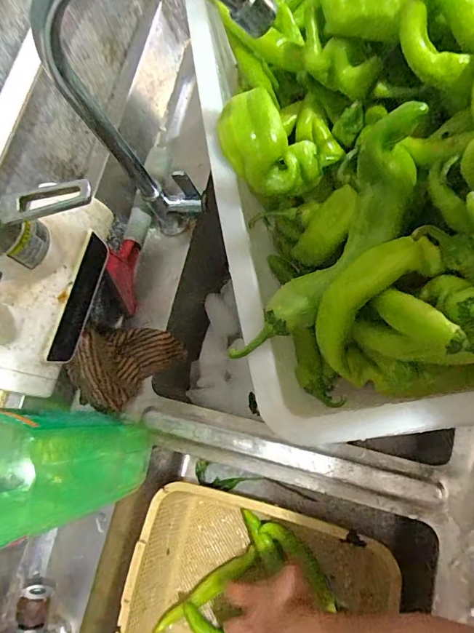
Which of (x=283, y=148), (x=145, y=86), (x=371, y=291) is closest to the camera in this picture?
(x=371, y=291)

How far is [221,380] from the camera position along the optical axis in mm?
541

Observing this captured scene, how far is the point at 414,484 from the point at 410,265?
0.23m

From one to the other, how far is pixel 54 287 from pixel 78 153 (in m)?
0.26

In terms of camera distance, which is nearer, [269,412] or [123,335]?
[269,412]

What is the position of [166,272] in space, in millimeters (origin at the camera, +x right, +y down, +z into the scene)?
(-84, -53, 504)

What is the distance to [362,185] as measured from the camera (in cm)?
28.9

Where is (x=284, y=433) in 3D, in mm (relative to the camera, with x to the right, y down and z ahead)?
(33, 81, 291)

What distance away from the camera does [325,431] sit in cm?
28.6

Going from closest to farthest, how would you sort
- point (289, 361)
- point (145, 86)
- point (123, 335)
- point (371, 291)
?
1. point (371, 291)
2. point (289, 361)
3. point (123, 335)
4. point (145, 86)

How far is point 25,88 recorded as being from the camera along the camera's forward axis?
35.4cm

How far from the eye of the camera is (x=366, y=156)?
0.28 meters

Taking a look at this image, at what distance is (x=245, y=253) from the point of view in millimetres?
327

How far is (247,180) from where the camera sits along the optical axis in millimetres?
339

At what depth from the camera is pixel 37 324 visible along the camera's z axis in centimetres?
28.4

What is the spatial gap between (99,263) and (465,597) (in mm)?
416

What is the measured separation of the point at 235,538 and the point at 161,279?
0.36 m

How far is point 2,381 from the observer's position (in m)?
0.27

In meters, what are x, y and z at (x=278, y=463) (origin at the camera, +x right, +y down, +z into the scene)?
(0.041, 0.145, 0.413)

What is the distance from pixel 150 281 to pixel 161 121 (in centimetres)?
21.5

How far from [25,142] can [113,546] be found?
461 millimetres

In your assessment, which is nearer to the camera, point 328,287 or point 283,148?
point 328,287
